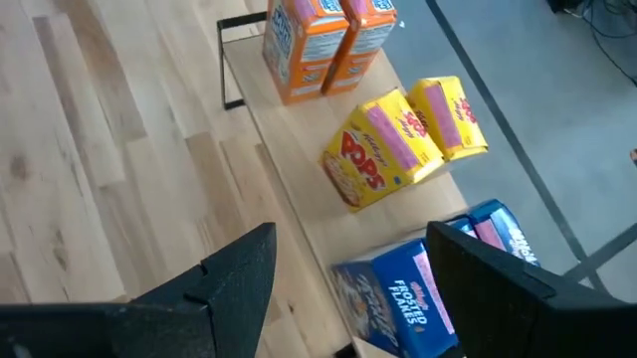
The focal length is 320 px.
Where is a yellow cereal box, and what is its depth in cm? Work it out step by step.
Position in the image: (381, 155)
Edges: (352, 113), (399, 187)
Apparent size = √((399 - 352)² + (187 - 113)²) = 88 px
Actual size ≈ 7.0 cm
Distance = focal length · actual size / apparent size = 320 · 7.0 / 88 = 25.5 cm
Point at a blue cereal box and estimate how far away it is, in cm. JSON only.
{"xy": [394, 309], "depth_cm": 21.1}
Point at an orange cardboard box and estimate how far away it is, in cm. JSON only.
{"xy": [306, 28], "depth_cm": 25.6}
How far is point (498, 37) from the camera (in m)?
2.02
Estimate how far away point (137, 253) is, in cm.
41.5
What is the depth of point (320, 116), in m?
0.37
